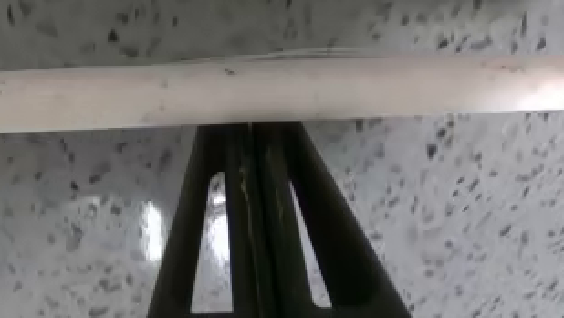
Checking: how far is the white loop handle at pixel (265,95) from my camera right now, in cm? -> 10.9 cm.
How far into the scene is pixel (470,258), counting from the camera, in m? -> 0.175 m.
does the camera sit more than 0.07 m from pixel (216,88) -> Yes.
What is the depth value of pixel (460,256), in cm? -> 17.4 cm.
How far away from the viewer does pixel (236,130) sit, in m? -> 0.111 m.
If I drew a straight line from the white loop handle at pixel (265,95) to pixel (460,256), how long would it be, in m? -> 0.092 m.
